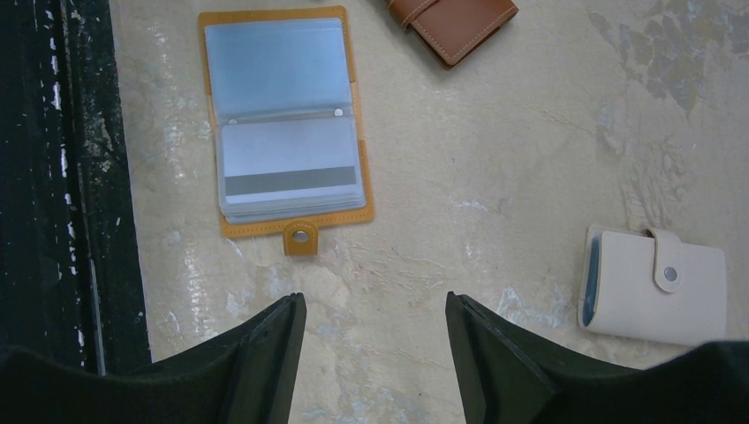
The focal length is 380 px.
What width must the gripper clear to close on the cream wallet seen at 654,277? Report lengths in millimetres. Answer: 104 millimetres.
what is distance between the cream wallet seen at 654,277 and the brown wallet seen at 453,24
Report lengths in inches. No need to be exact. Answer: 9 inches.
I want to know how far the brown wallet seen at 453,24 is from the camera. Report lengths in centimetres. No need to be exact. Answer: 27 centimetres.
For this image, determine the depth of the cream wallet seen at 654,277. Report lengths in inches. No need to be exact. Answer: 11 inches.
